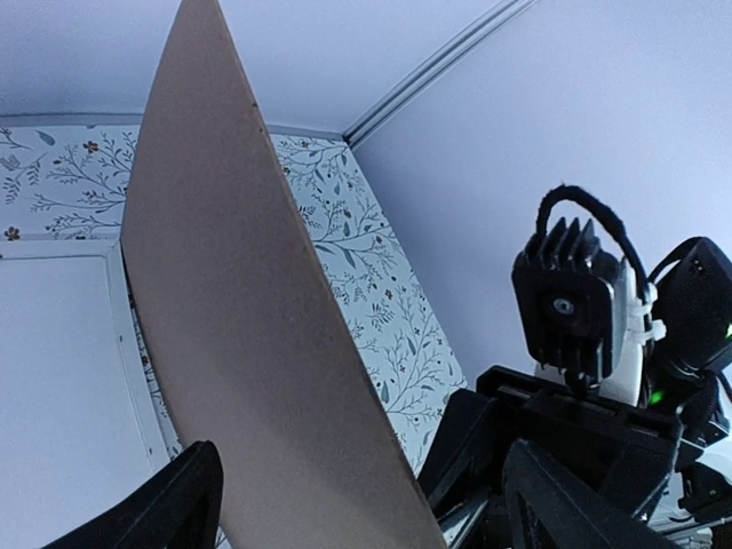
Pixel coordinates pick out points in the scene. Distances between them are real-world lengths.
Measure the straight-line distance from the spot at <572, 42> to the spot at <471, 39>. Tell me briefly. Roughly 7.2 inches in a straight line.
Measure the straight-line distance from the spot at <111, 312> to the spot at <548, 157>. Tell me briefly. Roughly 25.7 inches in a straight line.
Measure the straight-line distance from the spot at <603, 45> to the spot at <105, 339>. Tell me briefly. Roughly 31.0 inches in a straight line.
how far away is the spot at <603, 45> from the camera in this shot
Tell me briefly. Around 19.1 inches.
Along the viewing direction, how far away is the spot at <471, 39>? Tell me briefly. Around 23.8 inches.
